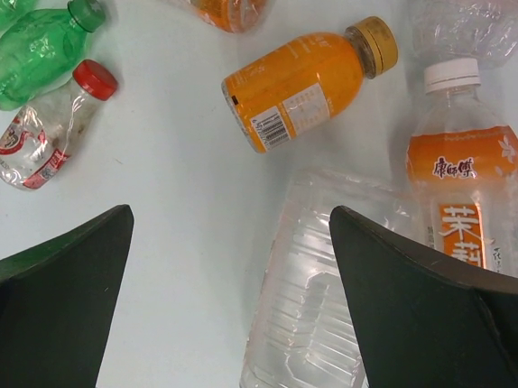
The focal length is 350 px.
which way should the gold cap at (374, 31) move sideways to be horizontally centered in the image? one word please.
Left

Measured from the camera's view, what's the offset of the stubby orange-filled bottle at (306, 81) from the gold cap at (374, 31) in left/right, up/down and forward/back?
Left by 1.9 inches; down by 1.4 inches; back by 0.2 inches

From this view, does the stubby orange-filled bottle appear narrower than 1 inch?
No

